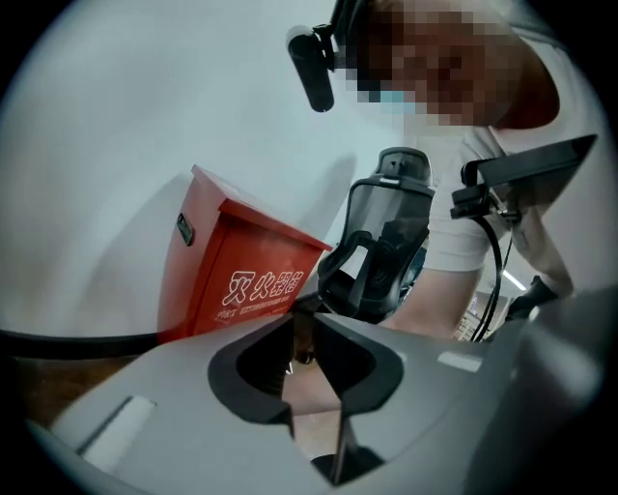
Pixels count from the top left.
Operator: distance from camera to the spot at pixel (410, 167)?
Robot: Its depth is about 50.3 cm.
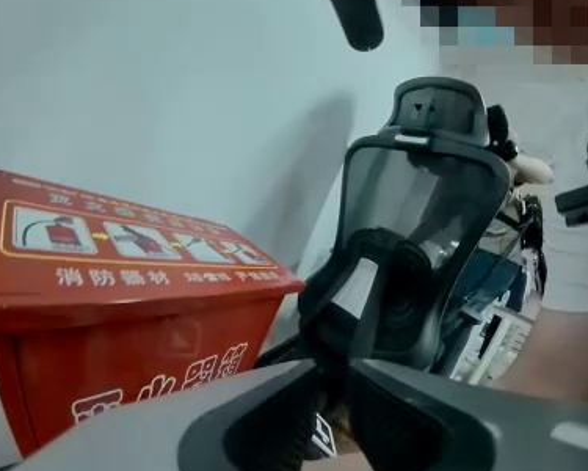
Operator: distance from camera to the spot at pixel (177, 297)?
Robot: Its depth is about 17.1 cm.
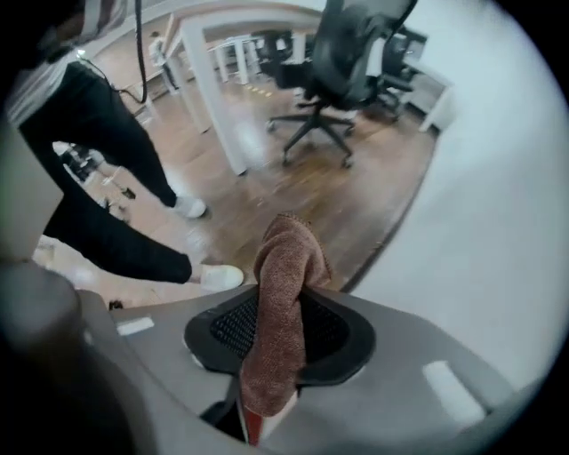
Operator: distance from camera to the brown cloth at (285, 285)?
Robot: Its depth is about 9.9 cm.
